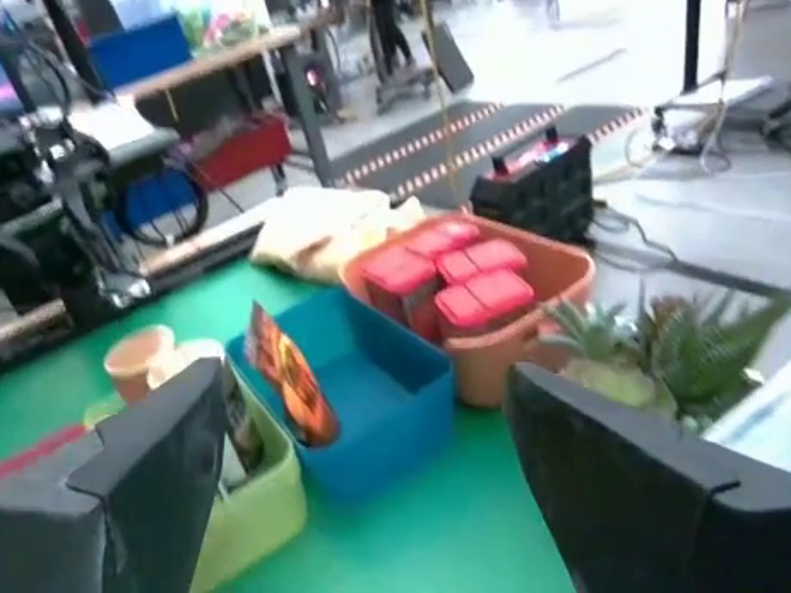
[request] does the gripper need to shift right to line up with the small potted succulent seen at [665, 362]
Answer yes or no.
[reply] Yes.
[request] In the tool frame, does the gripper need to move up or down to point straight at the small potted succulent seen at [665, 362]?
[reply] Down.
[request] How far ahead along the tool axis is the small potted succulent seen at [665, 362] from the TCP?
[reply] Roughly 7.1 in.
